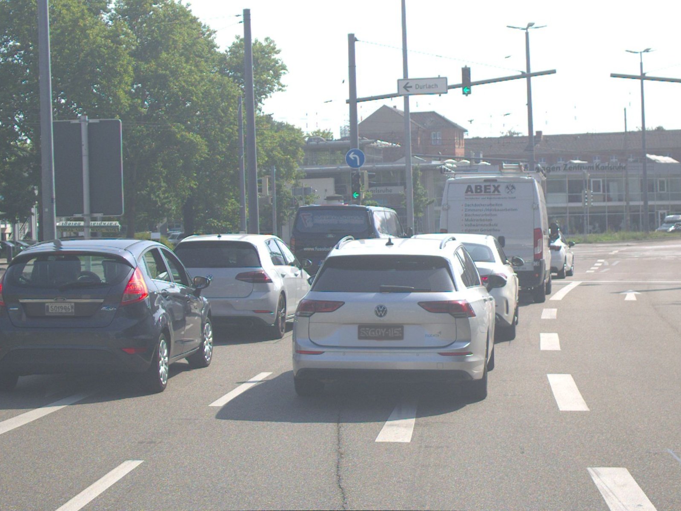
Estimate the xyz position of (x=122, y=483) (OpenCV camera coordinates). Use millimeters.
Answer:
(-1323, 1369, 8836)

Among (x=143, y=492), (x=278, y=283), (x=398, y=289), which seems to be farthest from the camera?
(x=278, y=283)

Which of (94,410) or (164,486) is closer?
(164,486)

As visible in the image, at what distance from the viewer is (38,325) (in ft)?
43.5

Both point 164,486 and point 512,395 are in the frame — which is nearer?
point 164,486

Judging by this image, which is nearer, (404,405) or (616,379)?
(404,405)

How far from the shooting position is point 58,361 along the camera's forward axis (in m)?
13.1

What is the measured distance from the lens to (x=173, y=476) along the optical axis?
911cm

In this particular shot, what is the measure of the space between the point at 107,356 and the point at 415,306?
9.53ft

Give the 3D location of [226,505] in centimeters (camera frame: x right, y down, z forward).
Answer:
(-64, 139, 813)

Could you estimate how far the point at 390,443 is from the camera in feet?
34.3

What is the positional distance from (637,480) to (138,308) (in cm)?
572

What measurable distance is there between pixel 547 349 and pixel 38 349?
750 centimetres

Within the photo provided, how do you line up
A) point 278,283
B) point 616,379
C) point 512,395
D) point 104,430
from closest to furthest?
point 104,430
point 512,395
point 616,379
point 278,283

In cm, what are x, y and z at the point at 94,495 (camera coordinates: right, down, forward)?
(-141, 136, 835)

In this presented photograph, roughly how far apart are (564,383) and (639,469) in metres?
5.09

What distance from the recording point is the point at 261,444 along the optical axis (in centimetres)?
1045

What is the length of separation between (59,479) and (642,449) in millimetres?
4027

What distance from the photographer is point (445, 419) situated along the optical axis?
11.9 meters

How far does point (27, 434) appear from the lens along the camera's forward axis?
1100cm

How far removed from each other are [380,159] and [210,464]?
34.4 meters

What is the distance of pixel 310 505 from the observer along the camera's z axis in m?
8.13

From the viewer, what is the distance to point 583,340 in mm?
19691
